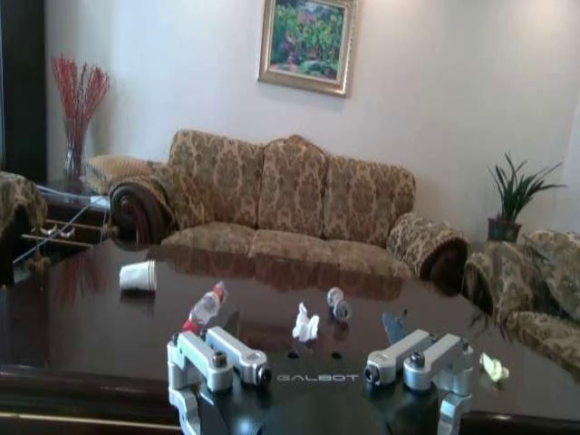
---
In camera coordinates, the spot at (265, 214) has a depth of 244 cm.
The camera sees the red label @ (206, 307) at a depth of 83 cm.
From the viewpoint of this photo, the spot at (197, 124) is 267 cm away.
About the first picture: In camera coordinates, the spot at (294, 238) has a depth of 220 cm.
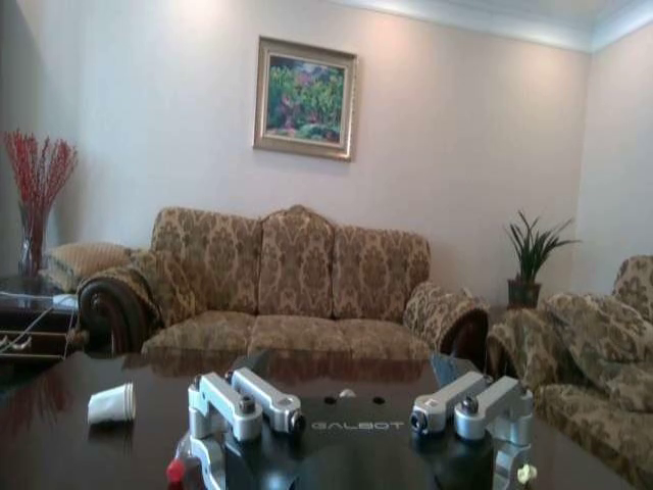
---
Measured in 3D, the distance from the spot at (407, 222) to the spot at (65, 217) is 273 cm.
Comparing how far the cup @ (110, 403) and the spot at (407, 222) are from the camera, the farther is the spot at (407, 222).
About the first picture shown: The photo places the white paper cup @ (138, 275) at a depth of 95 cm.
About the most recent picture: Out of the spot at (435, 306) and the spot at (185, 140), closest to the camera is the spot at (435, 306).
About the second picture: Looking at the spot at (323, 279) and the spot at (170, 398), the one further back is the spot at (323, 279).
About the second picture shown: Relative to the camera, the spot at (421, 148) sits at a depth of 292 cm.
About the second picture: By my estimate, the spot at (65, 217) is 251 cm from the camera.
